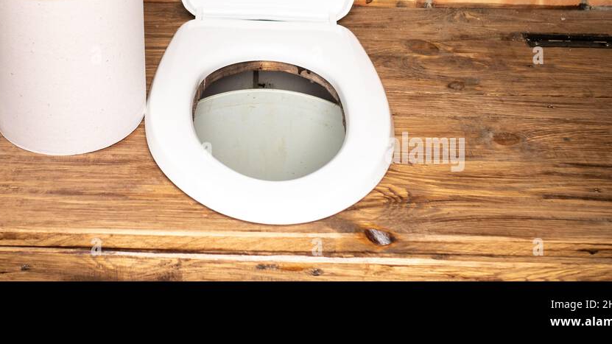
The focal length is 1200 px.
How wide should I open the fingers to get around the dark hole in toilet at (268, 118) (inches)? 8.9in or so.
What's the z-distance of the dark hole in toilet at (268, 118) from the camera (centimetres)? Close to 175.5cm.
